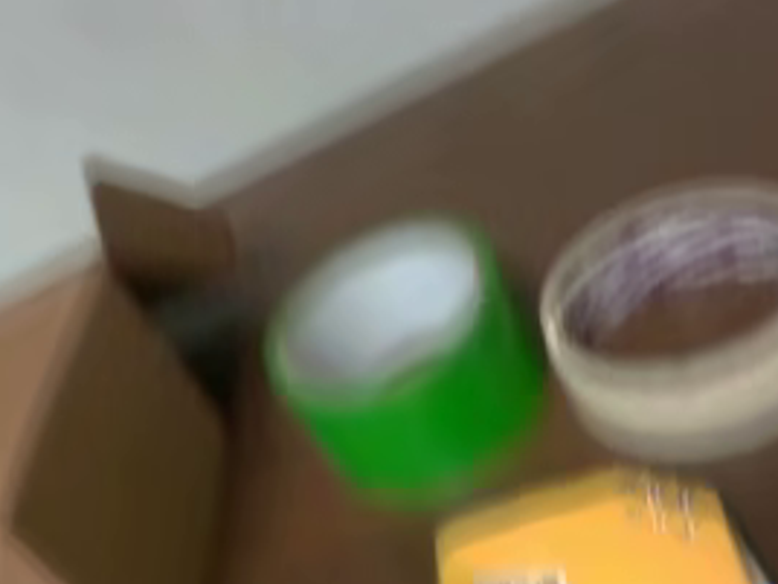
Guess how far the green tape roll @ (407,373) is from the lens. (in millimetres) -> about 296 mm
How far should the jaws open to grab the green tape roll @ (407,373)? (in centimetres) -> about 7.8 cm
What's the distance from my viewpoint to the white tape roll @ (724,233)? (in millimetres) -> about 322 mm
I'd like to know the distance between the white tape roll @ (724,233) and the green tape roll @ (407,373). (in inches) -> about 4.9 in
